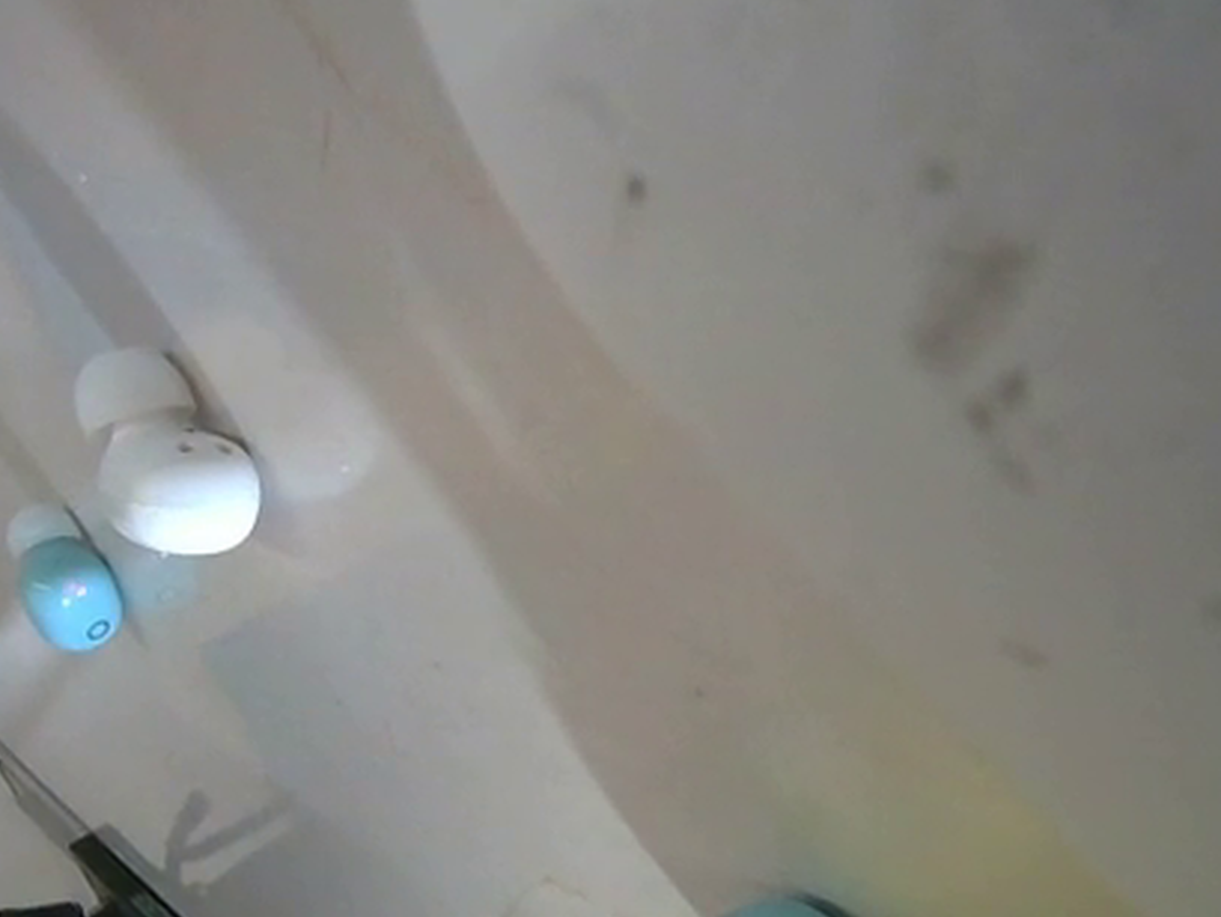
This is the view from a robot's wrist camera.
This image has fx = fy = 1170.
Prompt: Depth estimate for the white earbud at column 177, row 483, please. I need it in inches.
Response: Roughly 5.0 in.

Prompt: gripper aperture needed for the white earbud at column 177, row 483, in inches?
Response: Roughly 0.6 in.

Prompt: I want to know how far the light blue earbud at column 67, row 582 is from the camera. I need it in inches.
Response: Roughly 8.2 in.

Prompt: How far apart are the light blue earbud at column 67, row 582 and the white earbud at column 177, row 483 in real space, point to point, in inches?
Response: Roughly 4.0 in.

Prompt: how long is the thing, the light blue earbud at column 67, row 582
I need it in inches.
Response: Roughly 1.1 in.

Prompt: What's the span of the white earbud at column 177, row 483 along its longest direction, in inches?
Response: Roughly 1.0 in.

